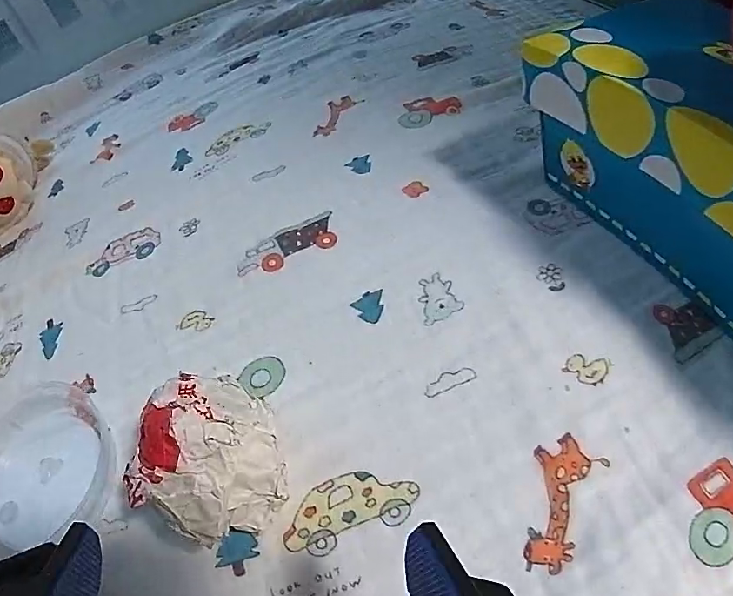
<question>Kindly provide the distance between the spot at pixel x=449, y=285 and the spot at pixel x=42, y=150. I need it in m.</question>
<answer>about 0.396 metres</answer>
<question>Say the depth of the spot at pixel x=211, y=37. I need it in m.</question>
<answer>about 0.515 metres</answer>
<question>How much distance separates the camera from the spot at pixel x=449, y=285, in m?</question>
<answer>about 0.242 metres</answer>
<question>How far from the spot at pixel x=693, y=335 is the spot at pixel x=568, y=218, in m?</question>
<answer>about 0.086 metres</answer>
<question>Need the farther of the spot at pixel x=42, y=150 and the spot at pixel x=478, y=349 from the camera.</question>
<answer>the spot at pixel x=42, y=150</answer>
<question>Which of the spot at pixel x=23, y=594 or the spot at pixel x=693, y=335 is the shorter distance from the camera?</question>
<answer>the spot at pixel x=23, y=594</answer>
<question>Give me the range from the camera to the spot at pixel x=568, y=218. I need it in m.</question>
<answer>about 0.256 metres</answer>
